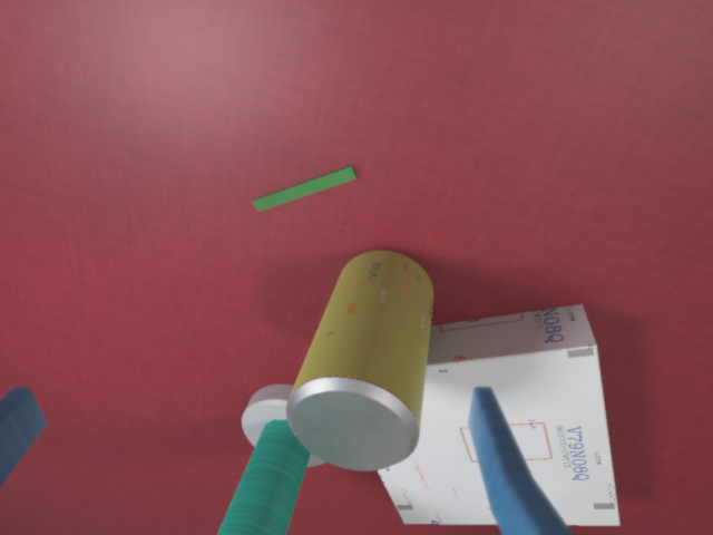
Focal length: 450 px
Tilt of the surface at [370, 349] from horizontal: 90 degrees
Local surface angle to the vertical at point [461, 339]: 0 degrees
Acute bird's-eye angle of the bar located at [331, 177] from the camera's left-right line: 23 degrees
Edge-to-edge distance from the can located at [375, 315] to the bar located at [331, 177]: 5 cm
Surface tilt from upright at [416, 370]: 0 degrees
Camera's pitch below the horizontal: 55 degrees
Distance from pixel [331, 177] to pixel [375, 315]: 9 cm
